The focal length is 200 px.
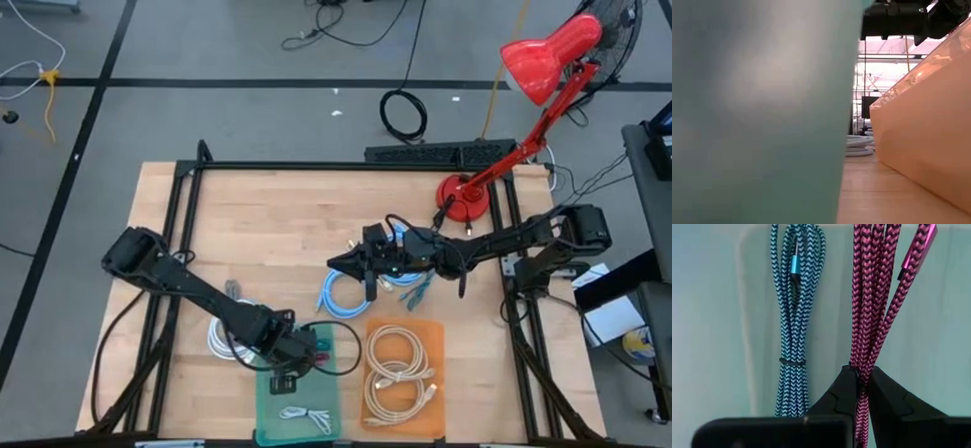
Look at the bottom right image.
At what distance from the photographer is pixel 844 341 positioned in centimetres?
13.1

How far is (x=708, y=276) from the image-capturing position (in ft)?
0.42

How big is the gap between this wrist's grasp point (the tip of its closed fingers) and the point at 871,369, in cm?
1.6

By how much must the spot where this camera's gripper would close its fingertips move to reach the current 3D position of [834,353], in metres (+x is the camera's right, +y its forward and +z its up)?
(-0.012, 0.024, 0.009)

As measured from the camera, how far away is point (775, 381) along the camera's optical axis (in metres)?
0.13

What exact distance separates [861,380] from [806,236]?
8.8 centimetres

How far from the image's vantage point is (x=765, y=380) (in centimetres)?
13.3

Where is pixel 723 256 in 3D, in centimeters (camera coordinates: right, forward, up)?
(-5.8, 12.6, 4.7)

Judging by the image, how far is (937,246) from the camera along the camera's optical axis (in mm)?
125

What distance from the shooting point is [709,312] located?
12.9 cm

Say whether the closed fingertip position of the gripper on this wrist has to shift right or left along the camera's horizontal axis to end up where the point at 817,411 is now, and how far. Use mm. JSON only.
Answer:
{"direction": "left", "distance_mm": 22}

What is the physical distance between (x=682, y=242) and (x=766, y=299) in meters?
0.06

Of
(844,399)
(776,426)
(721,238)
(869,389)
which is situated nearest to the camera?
(776,426)

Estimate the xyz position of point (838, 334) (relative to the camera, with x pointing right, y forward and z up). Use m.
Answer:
(0.011, 0.130, 0.001)

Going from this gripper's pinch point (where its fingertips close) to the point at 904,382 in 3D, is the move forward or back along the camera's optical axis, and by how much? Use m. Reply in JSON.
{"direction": "forward", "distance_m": 0.028}

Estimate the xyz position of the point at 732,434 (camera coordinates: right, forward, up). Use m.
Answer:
(-0.016, 0.038, -0.018)

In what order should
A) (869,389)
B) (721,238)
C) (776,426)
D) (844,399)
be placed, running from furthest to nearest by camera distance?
(721,238) > (869,389) > (844,399) > (776,426)

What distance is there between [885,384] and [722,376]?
0.341 ft

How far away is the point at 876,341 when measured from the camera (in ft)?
0.29

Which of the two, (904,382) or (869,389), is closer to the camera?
(869,389)

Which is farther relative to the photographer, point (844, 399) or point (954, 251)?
point (954, 251)

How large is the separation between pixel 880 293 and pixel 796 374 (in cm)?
7.4

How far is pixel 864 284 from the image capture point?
0.08 meters

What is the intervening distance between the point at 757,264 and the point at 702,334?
54mm

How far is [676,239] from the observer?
0.12 m

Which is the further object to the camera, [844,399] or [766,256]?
[766,256]

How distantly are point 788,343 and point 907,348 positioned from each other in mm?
79
